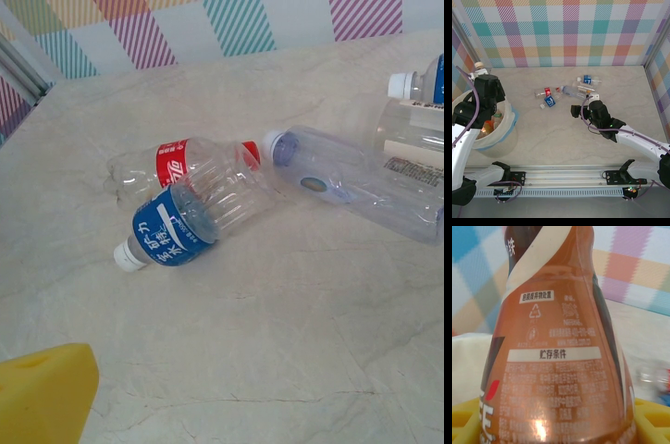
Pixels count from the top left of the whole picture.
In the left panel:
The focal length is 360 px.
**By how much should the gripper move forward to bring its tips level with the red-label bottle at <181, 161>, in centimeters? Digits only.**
26.5

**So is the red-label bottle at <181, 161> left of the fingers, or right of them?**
left

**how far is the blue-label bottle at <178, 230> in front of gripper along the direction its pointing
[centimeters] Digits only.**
20.3

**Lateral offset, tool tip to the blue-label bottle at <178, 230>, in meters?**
left by 0.079

